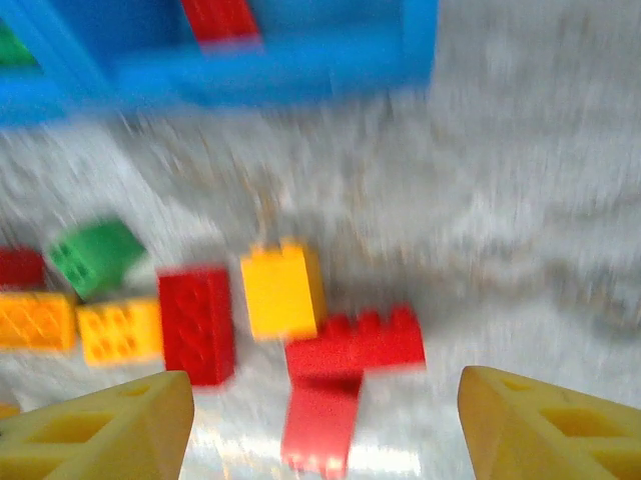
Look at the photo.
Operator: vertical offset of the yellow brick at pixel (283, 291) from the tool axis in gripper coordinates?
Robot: down by 1.1 inches
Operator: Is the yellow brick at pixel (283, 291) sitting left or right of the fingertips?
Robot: left
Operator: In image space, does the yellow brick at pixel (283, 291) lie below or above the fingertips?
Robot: above
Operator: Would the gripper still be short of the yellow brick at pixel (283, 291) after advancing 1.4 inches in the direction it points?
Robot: yep
